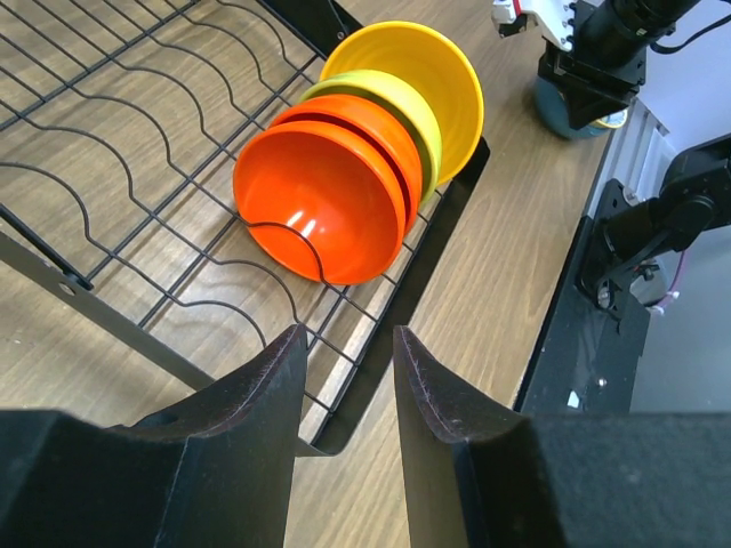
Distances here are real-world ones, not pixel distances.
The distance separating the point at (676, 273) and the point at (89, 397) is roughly 64.6 cm.
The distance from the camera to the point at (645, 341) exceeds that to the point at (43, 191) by 23.8 cm.
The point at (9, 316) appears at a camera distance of 24.1 cm.
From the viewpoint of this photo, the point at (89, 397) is 24.7 cm away.
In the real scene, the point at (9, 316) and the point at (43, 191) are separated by 7.9 cm, point to point.
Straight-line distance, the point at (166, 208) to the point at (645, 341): 51.2 cm.
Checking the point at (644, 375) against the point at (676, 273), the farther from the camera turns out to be the point at (676, 273).
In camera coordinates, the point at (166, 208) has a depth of 30.1 cm.
